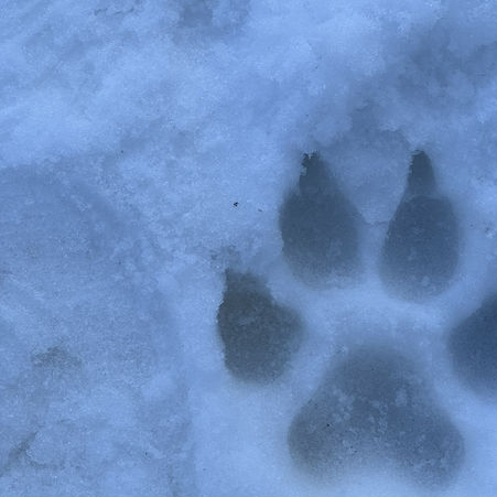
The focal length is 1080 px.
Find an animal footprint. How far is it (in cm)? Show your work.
Pixel: (376, 374)
Opposite edges: (310, 155), (435, 486)
Size in the image = √((435 − 310)² + (486 − 155)²) = 354 px
True size ≈ 8.8 cm
Depth = focal length × true size / size in the image = 1080 × 8.8 / 354 = 26.8 cm
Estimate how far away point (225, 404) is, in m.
0.266
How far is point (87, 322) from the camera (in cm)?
27.3
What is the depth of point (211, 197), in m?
0.269
